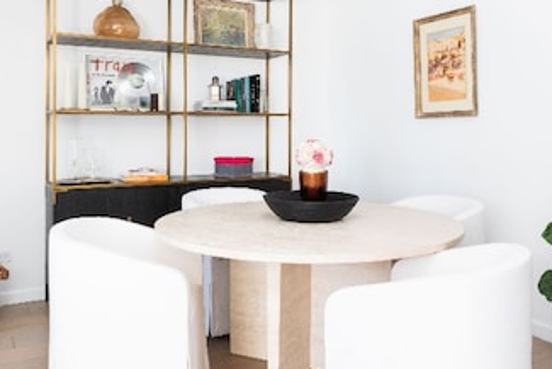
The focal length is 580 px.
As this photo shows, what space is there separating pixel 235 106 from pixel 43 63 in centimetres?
130

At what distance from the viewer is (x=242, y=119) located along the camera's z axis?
438 cm

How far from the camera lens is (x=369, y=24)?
4.26 m

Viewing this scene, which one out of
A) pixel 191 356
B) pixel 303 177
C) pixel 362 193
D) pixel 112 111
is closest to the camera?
pixel 191 356

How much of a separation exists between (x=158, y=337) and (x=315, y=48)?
3.25 metres

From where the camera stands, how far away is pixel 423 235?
211 cm

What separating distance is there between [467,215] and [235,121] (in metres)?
2.03

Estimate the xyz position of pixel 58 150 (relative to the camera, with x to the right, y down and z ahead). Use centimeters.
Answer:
(-141, -23, 373)

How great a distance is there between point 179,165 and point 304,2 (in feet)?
5.57

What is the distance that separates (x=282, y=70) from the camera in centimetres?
454

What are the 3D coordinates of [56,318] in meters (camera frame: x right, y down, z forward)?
(-0.75, 0.46, 2.01)

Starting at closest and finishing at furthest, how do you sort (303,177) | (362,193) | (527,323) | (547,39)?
(527,323) < (303,177) < (547,39) < (362,193)

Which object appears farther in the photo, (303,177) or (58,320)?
(303,177)

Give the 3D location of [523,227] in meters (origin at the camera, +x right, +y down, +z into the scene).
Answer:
(1.37, 0.23, 3.23)

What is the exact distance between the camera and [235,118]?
14.3 ft

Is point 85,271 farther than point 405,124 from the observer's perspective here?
No

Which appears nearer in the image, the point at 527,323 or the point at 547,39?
the point at 527,323

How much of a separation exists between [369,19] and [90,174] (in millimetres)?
2290

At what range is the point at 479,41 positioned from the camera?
11.0 ft

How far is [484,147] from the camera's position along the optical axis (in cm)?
341

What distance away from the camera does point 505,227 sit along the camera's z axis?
10.9ft

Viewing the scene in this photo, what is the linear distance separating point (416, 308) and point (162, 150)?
2809 millimetres

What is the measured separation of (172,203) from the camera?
3710 millimetres
